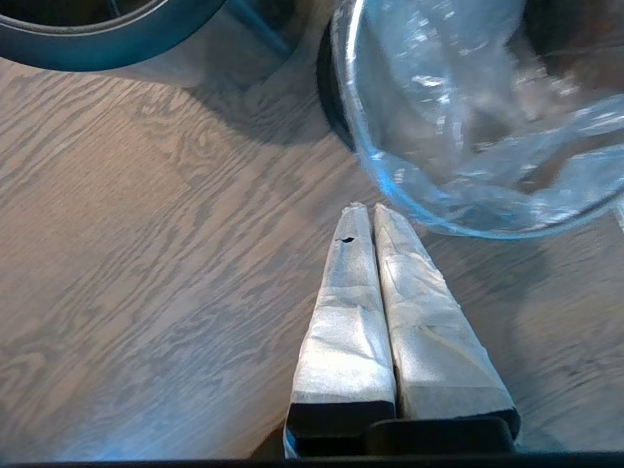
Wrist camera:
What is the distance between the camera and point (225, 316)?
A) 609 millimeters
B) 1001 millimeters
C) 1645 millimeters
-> A
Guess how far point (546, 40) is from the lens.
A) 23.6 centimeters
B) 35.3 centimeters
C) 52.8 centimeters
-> A
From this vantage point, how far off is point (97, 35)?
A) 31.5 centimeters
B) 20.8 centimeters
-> B
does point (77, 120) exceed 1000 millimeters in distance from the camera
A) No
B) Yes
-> A
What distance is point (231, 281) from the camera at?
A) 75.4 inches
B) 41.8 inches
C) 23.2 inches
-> C
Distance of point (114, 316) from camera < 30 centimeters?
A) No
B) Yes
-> A
